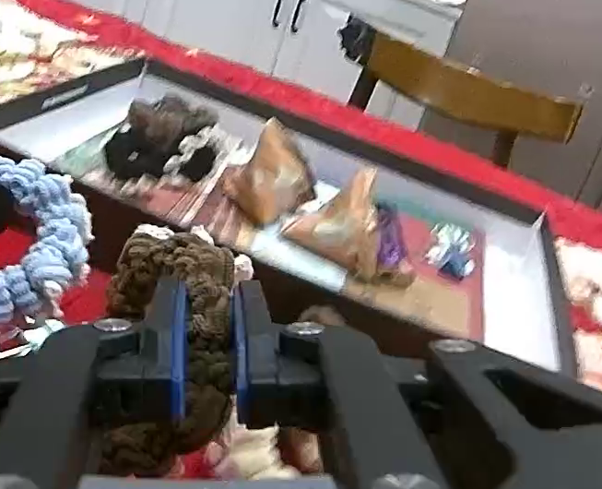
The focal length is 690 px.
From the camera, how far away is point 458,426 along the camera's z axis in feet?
0.267

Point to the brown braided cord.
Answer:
[179,272]

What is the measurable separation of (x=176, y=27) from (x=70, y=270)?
74.83 inches

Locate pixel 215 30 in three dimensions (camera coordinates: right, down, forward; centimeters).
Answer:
(-24.5, -61.9, 191.9)

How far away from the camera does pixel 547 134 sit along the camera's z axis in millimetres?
1118

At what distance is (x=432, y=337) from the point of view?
0.927 feet

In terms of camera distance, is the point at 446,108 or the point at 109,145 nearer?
the point at 109,145

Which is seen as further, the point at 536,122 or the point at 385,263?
the point at 536,122

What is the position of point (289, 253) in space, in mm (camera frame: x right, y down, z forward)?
(-7, 5, 380)

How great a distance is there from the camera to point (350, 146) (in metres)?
0.484

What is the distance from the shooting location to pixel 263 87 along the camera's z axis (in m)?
0.658

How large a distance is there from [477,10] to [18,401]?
4.785ft

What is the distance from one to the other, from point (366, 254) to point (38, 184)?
0.210 meters

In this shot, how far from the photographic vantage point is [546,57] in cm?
137.0

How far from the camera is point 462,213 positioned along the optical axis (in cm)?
47.8

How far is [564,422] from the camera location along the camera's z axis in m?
0.079

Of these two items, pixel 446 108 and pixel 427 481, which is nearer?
pixel 427 481
